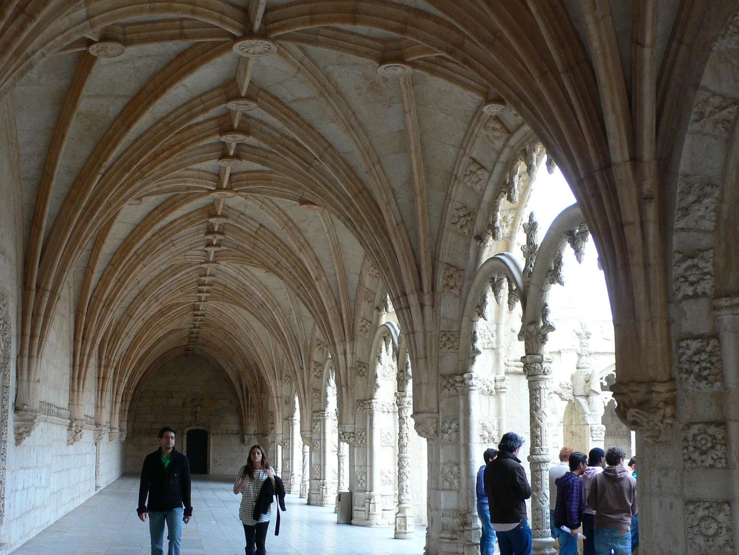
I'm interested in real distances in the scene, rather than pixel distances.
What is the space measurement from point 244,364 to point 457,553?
24.2 meters

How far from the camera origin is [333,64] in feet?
33.5

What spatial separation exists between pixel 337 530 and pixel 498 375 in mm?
4390

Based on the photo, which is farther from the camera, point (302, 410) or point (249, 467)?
point (302, 410)

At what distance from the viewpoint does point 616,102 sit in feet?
21.1

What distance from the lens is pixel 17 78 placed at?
25.0ft

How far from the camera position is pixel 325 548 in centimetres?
1136

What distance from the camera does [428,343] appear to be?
435 inches

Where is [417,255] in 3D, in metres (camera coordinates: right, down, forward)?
(0.60, -0.28, 11.26)

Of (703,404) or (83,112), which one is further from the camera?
(83,112)

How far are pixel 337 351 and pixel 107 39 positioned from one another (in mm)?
8559

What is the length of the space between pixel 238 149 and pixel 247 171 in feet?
4.48

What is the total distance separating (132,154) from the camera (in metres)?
11.8

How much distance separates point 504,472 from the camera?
7149 millimetres

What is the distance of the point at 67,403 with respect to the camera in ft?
53.0

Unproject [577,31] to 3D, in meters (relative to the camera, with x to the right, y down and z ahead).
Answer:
(1.58, -1.86, 6.82)

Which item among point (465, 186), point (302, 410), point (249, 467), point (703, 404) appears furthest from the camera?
point (302, 410)

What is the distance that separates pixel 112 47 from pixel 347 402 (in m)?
8.73

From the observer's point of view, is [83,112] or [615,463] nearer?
[615,463]

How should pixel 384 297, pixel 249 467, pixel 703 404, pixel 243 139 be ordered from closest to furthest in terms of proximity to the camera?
pixel 703 404, pixel 249 467, pixel 243 139, pixel 384 297

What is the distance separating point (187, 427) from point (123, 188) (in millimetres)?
28045

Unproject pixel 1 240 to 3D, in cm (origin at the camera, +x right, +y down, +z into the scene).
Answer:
(-411, -42, 974)

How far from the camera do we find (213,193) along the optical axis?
1497cm
